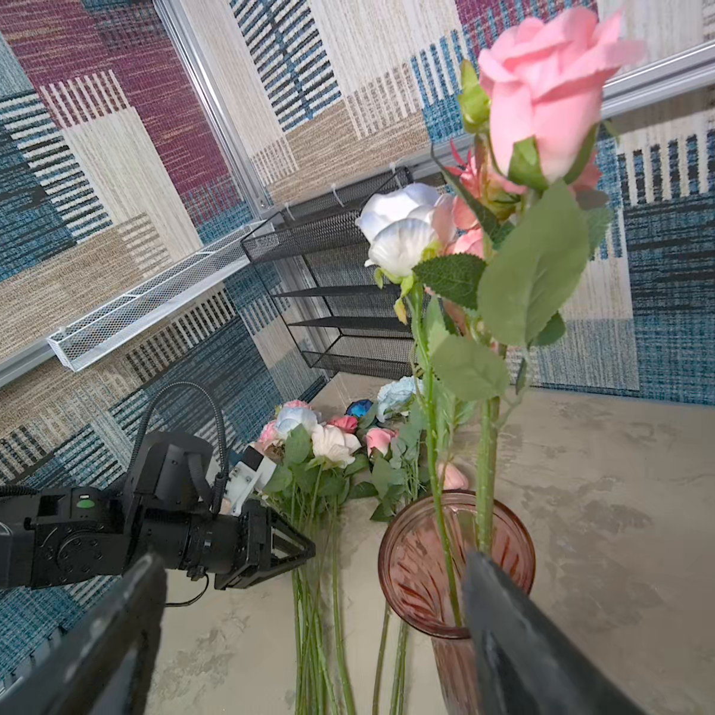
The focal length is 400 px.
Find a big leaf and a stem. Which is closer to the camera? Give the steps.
Big leaf: pixel (529, 279), depth: about 19.8 cm
Stem: pixel (378, 659), depth: about 43.8 cm
Depths: 19.8 < 43.8
Closer: big leaf
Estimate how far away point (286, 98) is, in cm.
70.8
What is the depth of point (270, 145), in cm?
79.6
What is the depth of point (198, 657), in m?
0.534
